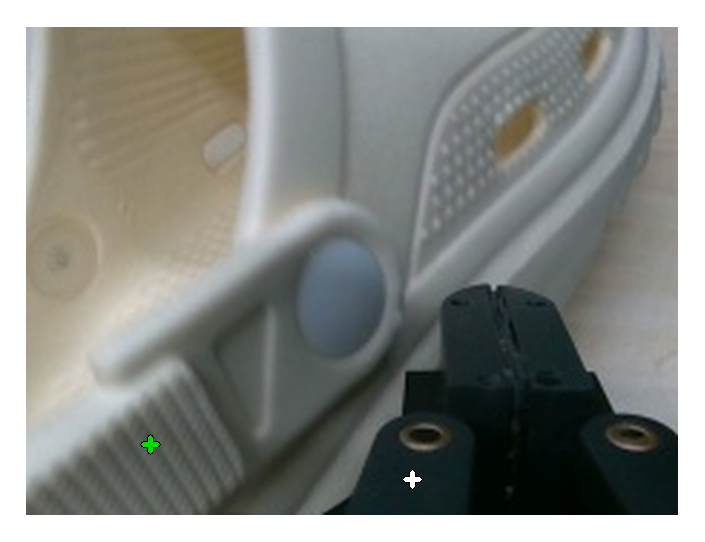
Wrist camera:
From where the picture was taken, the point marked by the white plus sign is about 6.4 cm away.
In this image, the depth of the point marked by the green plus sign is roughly 8.3 cm.
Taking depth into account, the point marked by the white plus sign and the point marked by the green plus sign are 3.7 cm apart.
